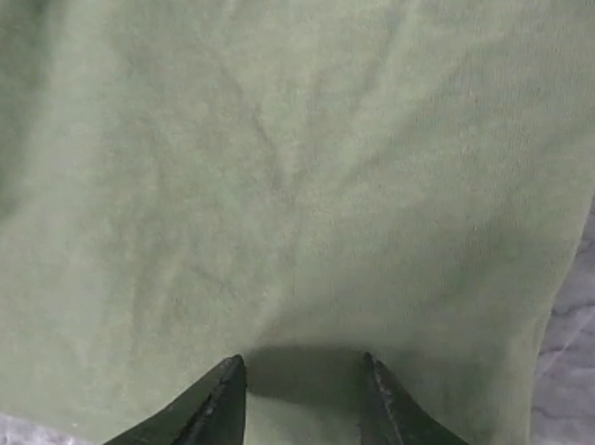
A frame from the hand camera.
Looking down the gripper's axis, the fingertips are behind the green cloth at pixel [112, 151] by 0.041 metres.
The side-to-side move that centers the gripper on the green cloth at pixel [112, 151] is 0.045 metres to the left.
